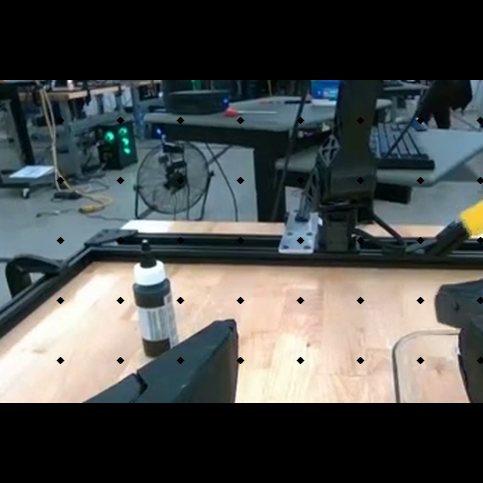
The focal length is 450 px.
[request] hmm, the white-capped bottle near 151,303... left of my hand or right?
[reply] left
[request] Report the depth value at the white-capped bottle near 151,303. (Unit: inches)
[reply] 16.7in
